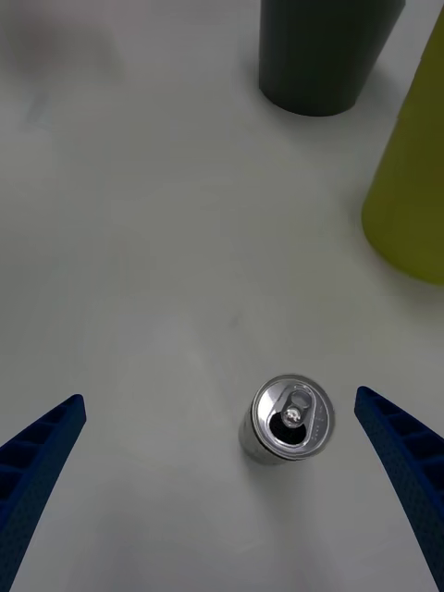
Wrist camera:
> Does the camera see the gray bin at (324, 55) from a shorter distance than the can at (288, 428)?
no
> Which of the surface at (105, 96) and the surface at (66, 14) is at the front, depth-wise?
surface at (105, 96)
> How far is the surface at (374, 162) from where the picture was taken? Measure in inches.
18.8
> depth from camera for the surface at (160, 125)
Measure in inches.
19.2
